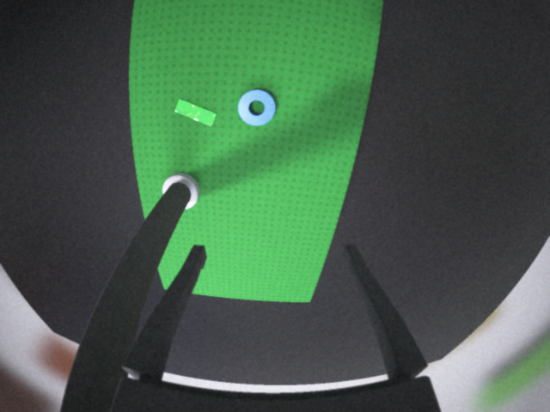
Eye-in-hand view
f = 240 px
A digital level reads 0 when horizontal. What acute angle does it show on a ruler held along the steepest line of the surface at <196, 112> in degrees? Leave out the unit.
1
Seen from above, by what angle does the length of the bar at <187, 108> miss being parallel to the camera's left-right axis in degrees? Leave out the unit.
27
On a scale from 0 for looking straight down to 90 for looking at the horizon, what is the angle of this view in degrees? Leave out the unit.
31
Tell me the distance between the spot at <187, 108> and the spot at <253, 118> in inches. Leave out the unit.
5.5
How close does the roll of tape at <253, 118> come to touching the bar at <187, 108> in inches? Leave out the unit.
1.9
